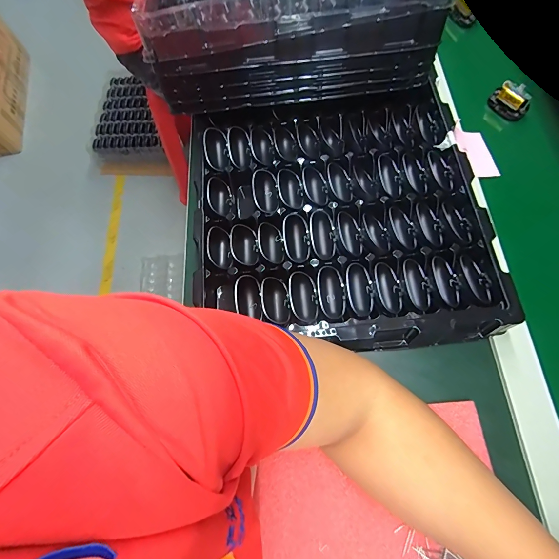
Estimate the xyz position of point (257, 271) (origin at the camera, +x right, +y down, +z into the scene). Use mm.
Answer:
(-25, -9, 356)

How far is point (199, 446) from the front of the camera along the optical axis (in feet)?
0.461

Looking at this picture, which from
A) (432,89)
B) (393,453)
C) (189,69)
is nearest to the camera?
(393,453)

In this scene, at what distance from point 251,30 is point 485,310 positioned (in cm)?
38.6

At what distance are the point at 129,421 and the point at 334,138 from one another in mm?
427

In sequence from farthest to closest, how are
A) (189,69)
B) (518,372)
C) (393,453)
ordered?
1. (189,69)
2. (518,372)
3. (393,453)

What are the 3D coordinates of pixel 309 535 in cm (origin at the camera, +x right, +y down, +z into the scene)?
(2.8, 23.5, 28.9)

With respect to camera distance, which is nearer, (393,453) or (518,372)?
(393,453)

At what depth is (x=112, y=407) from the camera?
0.110 m

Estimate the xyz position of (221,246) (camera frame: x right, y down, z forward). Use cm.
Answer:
(-7.2, -4.1, 39.3)

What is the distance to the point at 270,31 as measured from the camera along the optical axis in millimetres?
339

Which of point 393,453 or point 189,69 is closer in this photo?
point 393,453

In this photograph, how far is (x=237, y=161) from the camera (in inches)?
17.33

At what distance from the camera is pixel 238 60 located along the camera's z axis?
362 mm

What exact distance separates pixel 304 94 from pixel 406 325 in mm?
313

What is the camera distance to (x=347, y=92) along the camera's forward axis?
0.403m

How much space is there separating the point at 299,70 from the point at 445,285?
305 millimetres

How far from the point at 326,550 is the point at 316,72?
50.3 centimetres

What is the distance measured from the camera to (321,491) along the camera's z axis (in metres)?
0.299

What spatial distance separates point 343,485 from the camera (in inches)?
11.82

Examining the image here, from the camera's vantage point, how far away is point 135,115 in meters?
1.371

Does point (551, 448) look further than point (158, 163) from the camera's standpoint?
No

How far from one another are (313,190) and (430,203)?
0.475ft
